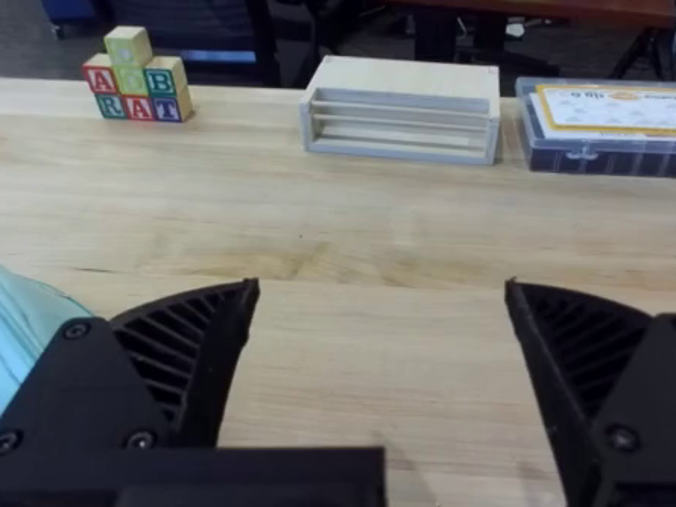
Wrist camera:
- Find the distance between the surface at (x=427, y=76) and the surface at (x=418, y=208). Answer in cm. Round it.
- Estimated: 16cm.
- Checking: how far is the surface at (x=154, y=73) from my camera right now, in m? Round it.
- Approximately 0.56m.
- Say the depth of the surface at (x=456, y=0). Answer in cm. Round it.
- I'd say 128cm.
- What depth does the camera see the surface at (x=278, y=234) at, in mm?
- That's 453mm.
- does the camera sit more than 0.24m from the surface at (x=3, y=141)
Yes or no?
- yes
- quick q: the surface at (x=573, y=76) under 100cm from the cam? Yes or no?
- no
